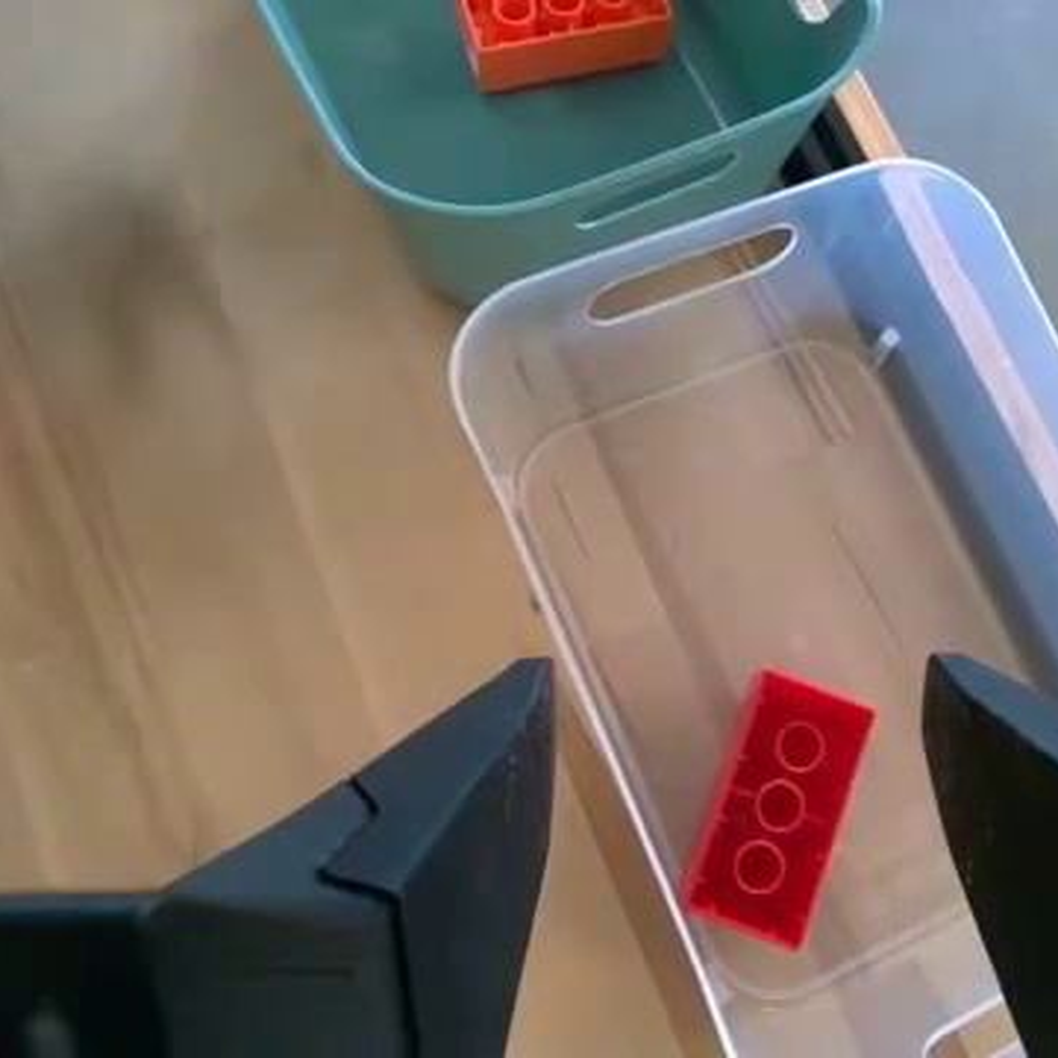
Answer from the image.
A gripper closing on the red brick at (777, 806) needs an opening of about 3 cm.
